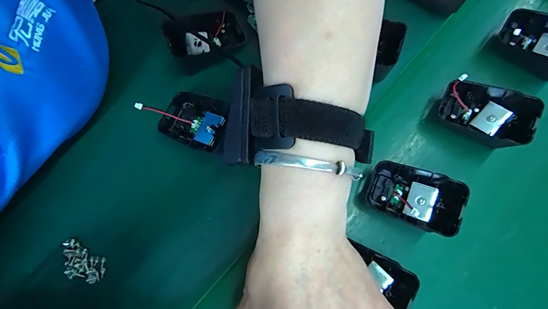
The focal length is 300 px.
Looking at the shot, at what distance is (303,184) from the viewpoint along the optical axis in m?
0.16

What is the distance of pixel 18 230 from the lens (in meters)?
0.26

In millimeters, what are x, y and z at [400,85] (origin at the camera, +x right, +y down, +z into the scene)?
(124, -68, 297)

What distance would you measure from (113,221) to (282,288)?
0.18 metres

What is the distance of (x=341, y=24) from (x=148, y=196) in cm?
22.5

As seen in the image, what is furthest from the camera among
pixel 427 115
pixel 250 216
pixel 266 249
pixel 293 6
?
pixel 427 115

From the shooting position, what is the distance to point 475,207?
0.27m

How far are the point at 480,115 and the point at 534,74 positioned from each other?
3.12 inches

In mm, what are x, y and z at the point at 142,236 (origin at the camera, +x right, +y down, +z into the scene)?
(-117, 73, 271)

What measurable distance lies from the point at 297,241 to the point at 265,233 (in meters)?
0.02

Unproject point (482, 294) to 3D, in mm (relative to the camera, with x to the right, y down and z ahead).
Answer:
(171, 115, 249)

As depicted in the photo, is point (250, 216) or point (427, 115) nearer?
point (250, 216)

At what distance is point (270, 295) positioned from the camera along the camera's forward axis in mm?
173

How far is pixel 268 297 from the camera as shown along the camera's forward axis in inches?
6.87

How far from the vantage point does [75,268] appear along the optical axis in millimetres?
255

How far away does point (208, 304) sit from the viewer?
254 millimetres

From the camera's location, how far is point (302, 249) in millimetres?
170

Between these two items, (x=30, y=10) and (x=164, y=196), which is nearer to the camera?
(x=30, y=10)

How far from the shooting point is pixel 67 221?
268mm

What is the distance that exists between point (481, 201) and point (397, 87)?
0.420ft

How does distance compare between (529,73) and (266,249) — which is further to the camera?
(529,73)

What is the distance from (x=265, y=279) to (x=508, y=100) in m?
0.25

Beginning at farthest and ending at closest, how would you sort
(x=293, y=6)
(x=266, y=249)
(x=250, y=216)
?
1. (x=250, y=216)
2. (x=266, y=249)
3. (x=293, y=6)
